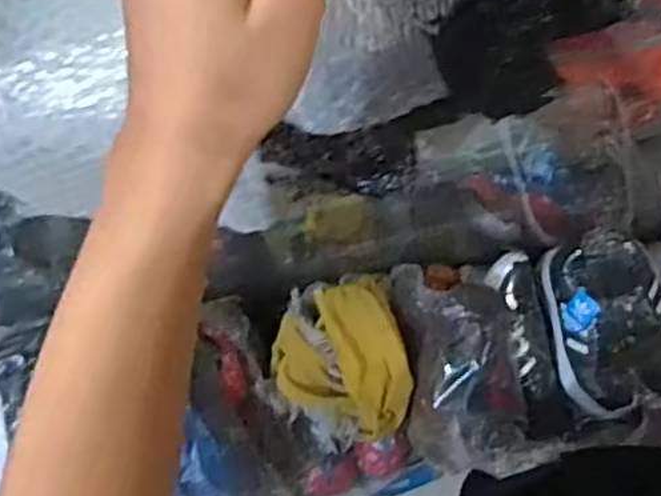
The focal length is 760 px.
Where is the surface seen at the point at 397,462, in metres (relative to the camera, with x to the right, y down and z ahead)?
(0.098, 0.299, 1.072)

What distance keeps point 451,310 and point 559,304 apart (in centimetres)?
21.0

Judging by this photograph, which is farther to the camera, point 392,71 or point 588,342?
point 588,342

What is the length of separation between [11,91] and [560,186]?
2.731 feet

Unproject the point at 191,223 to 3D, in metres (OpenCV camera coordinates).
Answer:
(-0.045, -0.009, 0.276)

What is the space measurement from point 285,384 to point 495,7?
2.347 feet

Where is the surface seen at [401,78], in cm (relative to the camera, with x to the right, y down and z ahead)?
(3.9, -9.0, 40.1)

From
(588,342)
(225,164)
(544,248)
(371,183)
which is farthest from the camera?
(544,248)

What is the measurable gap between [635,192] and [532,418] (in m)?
0.403

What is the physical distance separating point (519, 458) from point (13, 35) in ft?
2.610

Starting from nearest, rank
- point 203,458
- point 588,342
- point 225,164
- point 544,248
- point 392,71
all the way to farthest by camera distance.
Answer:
1. point 225,164
2. point 392,71
3. point 203,458
4. point 588,342
5. point 544,248

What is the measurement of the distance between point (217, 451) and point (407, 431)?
255 millimetres

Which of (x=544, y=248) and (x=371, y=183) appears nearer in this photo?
(x=371, y=183)

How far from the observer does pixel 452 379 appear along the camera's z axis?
101.4 centimetres

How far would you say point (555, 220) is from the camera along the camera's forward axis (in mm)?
1140

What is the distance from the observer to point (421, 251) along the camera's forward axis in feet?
3.601

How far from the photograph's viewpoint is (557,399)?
1063 millimetres

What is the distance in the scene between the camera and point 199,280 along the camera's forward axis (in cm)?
30.0

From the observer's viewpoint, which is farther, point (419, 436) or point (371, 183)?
point (419, 436)

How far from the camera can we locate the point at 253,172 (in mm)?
430

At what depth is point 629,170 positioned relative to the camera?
45.44 inches

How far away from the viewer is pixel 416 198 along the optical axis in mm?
1066

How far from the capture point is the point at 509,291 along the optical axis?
3.601ft
